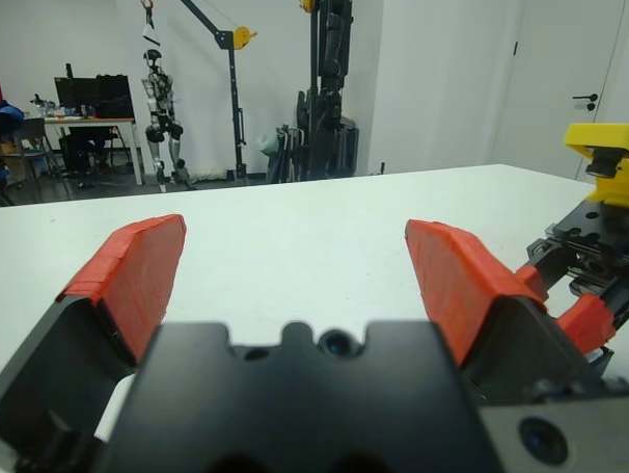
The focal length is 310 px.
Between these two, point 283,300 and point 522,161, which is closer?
point 283,300

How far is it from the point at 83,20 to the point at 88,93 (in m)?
0.717

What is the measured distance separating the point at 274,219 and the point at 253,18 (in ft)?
9.471

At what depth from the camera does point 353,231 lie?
0.472 m

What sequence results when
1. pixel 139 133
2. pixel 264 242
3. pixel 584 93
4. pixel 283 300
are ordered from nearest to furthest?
pixel 283 300 → pixel 264 242 → pixel 584 93 → pixel 139 133

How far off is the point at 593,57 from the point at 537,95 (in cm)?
39.3

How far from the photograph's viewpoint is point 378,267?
1.210 ft

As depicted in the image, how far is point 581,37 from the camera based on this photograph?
1.957 metres

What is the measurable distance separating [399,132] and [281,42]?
1.339 m

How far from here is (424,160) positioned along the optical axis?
2.705 m

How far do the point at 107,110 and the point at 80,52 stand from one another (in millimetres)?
708

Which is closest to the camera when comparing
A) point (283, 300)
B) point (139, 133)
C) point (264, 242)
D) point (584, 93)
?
point (283, 300)

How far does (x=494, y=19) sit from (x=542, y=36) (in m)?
0.375

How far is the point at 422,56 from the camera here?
2.386 m

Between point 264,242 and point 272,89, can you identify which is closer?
point 264,242

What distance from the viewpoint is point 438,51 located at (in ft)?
7.864

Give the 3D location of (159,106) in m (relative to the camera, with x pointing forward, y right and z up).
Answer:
(2.178, -1.087, 0.908)

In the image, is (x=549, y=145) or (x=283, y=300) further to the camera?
(x=549, y=145)

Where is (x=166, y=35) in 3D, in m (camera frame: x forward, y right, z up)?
(2.516, -1.188, 1.607)

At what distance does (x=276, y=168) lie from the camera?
2.466 meters

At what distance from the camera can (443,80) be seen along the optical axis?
248.4cm

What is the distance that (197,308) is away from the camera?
272mm

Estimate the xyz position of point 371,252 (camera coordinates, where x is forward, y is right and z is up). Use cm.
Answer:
(40.8, 7.3, -2.0)
